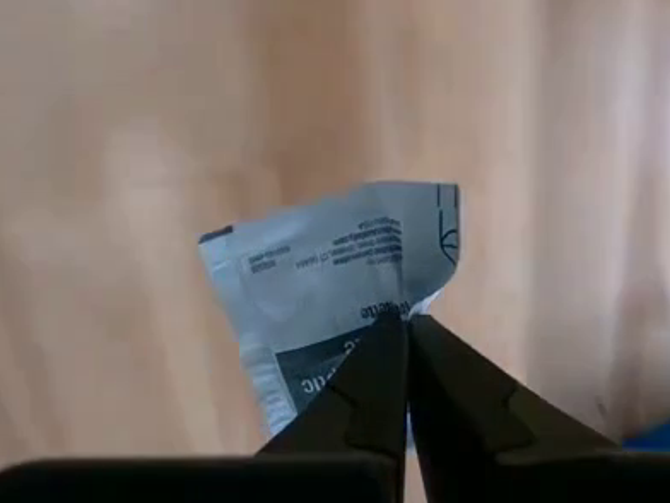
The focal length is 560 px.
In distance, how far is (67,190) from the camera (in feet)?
0.54

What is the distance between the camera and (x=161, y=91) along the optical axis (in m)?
0.16

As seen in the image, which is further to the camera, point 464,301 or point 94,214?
point 464,301

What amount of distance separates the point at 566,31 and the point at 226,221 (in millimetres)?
129

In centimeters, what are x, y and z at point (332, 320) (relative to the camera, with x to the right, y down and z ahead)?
(0.0, 1.3, 10.7)

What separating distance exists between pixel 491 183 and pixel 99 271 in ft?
0.44

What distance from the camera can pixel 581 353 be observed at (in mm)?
236

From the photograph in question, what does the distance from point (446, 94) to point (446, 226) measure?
88 mm

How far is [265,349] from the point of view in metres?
0.11

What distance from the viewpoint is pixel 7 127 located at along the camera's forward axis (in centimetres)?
15.3

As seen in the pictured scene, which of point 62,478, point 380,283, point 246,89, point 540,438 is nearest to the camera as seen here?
point 62,478

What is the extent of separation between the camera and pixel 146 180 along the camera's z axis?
0.548ft

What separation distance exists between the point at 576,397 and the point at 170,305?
0.18 m

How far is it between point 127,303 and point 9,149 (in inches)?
2.23

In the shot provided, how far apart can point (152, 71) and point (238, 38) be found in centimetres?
2.6

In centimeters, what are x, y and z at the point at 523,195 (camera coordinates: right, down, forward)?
(6.9, -2.0, 19.9)

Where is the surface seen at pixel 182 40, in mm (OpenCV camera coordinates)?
(-43, -59, 154)

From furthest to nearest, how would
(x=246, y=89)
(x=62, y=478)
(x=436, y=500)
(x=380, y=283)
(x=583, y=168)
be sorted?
(x=583, y=168)
(x=246, y=89)
(x=380, y=283)
(x=436, y=500)
(x=62, y=478)

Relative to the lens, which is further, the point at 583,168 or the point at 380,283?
the point at 583,168

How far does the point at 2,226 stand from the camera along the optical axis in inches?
6.40

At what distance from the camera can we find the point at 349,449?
59 mm

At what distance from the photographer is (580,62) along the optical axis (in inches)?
7.25
